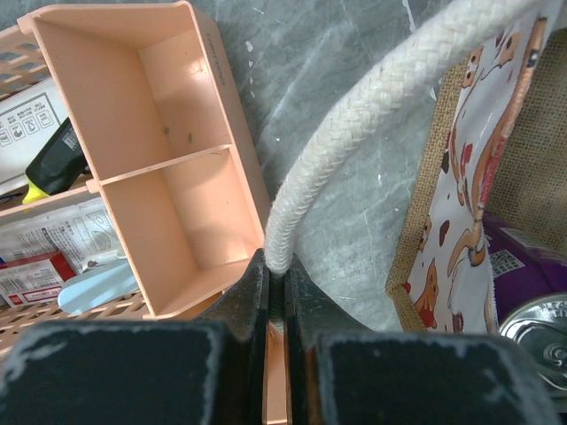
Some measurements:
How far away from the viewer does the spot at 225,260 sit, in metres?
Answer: The spot at 225,260 sits about 0.250 m away.
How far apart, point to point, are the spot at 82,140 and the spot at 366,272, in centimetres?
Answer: Close to 20.2 cm.
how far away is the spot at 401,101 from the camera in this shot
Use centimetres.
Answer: It's 7.1 cm away.
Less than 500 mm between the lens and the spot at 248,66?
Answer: Yes
